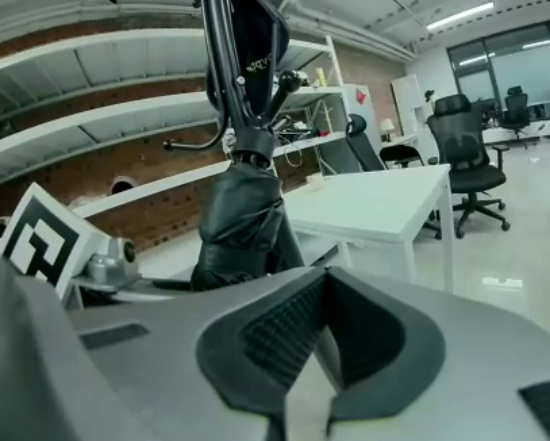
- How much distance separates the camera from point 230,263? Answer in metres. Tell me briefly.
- 0.16 metres, roughly.
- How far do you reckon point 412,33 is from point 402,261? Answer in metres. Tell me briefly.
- Approximately 4.79 metres.
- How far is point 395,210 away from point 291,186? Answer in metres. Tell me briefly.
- Straight line: 1.71 metres.
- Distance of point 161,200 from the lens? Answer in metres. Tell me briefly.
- About 1.61 metres from the camera.
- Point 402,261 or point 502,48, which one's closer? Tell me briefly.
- It looks like point 402,261 is nearer.
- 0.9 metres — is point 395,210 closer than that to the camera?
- Yes.
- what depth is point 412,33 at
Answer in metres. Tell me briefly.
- Close to 2.30 metres.
